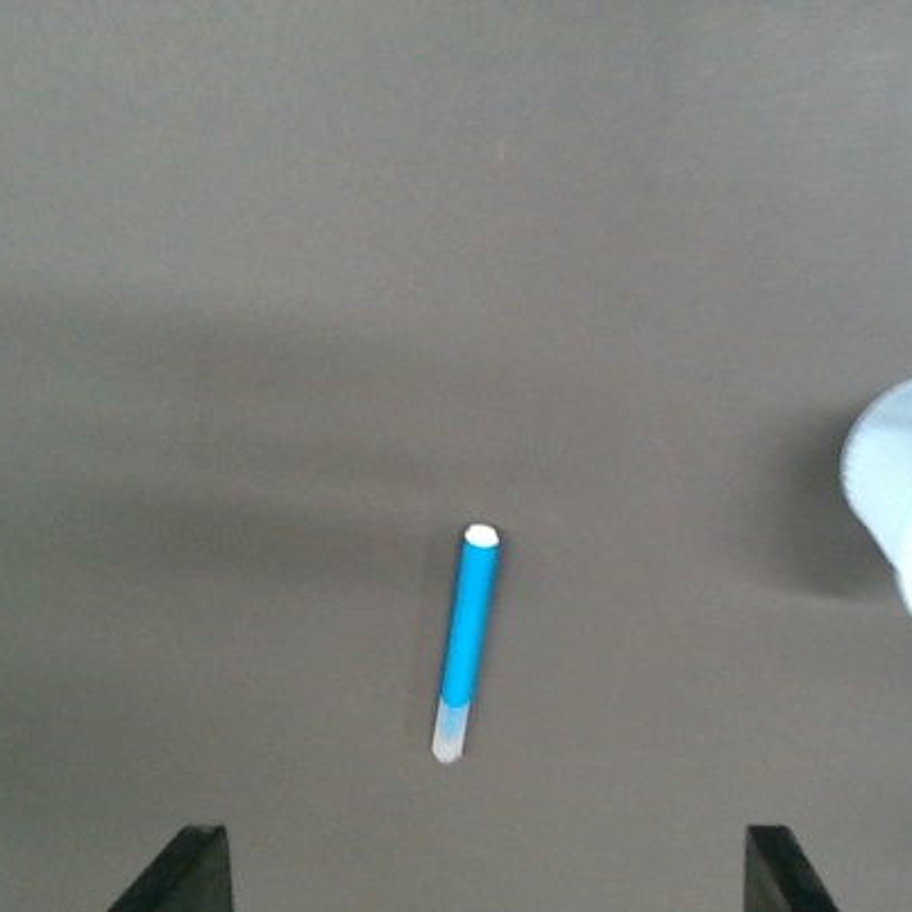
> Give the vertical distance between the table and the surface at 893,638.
0.0 centimetres.
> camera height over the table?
38.2 centimetres.
